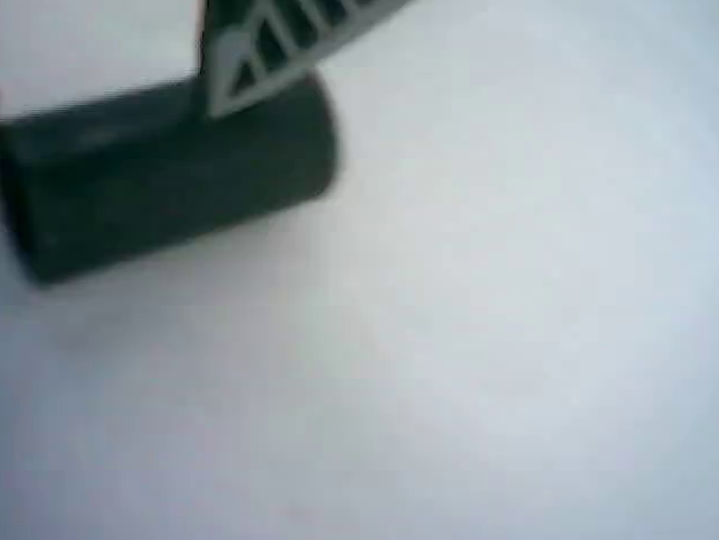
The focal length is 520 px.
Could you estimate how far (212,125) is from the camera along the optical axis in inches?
4.29

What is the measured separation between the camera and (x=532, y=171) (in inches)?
5.86

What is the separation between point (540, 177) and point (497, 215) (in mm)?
16

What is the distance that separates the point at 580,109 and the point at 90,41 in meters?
0.13

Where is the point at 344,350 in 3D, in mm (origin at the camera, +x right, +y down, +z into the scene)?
(-5, 28, 178)

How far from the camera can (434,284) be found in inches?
6.53

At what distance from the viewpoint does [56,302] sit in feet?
0.58

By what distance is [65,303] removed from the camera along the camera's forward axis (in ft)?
0.58

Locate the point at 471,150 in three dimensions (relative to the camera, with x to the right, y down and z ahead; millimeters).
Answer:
(32, -34, 147)

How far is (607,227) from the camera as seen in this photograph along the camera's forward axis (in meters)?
0.15

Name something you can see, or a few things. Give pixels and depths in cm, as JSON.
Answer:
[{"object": "black sleeve", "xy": [143, 183], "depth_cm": 10.5}]

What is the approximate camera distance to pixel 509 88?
139 mm

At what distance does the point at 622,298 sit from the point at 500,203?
5.1 centimetres

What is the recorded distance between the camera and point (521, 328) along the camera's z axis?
172mm
